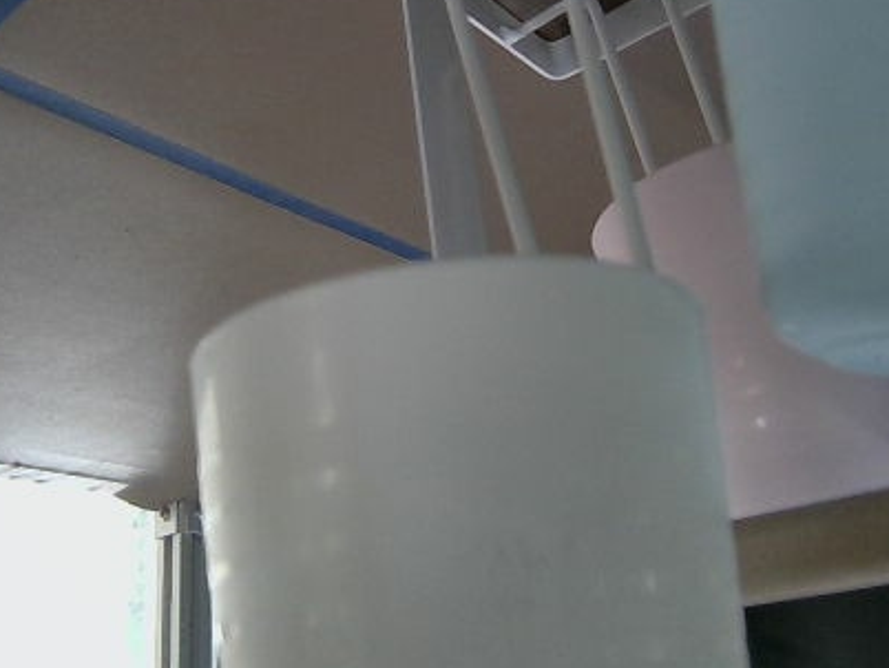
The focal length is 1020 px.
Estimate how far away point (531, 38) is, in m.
0.307
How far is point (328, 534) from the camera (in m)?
0.100
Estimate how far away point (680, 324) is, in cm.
11.6
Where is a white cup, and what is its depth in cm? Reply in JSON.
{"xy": [469, 540], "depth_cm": 9.6}
